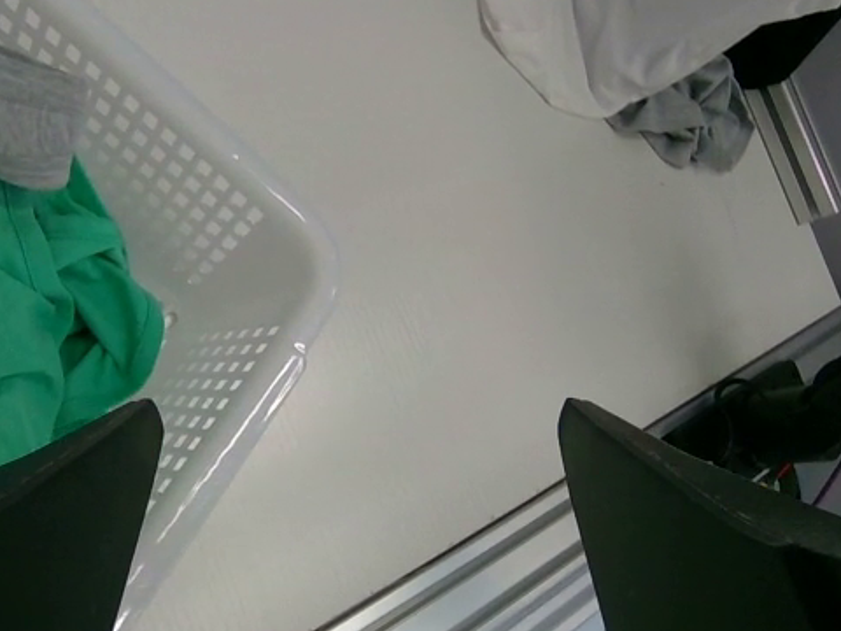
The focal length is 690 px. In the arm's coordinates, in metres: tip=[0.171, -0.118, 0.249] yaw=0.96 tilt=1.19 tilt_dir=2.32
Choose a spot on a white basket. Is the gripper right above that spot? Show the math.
White basket: at (223, 246)
Where the gripper would land: (195, 454)
Gap right in the image ~ 0.015 m
Gap up in the image ~ 0.104 m
Image right, in the arm's axes = (cos(yaw), sin(yaw)) = (cos(0.96), sin(0.96)) = (0.574, 0.819)
Image up, in the arm's axes = (-sin(yaw), cos(yaw)) = (-0.819, 0.574)
Move = gap right * image right + gap up * image up = 0.015 * (0.574, 0.819) + 0.104 * (-0.819, 0.574) = (-0.077, 0.072) m
New position = tip + move = (0.171, -0.118) + (-0.077, 0.072) = (0.094, -0.046) m
Distance to move = sqrt((-0.077)**2 + 0.072**2) = 0.105 m
Lined up (within 0.02 m)? 0.105 >= 0.02, so no
